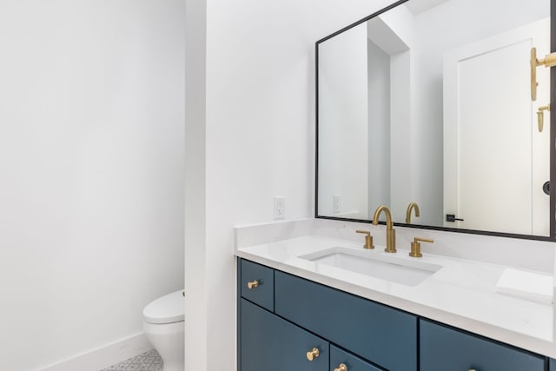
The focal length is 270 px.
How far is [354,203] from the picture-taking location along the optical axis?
144cm

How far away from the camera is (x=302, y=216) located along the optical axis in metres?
1.53

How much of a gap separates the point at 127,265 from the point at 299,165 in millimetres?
1353

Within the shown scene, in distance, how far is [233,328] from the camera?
1223 mm

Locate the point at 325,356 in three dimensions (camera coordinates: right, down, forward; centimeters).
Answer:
(15, 54, 86)

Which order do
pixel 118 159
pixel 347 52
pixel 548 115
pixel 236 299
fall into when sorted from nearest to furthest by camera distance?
pixel 548 115 < pixel 236 299 < pixel 347 52 < pixel 118 159

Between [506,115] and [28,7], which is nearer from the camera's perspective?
[506,115]

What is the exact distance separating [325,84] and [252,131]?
0.57m

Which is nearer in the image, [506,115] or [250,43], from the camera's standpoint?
[506,115]

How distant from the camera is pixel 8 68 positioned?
57.1 inches

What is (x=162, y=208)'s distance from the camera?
203 centimetres

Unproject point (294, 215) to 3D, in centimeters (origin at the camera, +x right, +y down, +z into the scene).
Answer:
(9, 16, 148)

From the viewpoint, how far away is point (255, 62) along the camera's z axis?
1298 mm

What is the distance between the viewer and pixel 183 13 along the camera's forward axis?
2.15m

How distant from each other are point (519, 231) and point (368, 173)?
630mm

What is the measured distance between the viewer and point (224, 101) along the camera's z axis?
119 cm

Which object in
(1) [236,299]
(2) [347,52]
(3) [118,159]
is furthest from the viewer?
(3) [118,159]

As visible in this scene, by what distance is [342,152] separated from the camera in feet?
4.95

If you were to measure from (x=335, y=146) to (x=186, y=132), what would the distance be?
79 cm

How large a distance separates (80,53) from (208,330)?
1.76 meters

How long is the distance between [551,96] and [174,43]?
86.2 inches

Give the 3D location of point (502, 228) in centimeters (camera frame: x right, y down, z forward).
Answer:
(78, 15, 96)
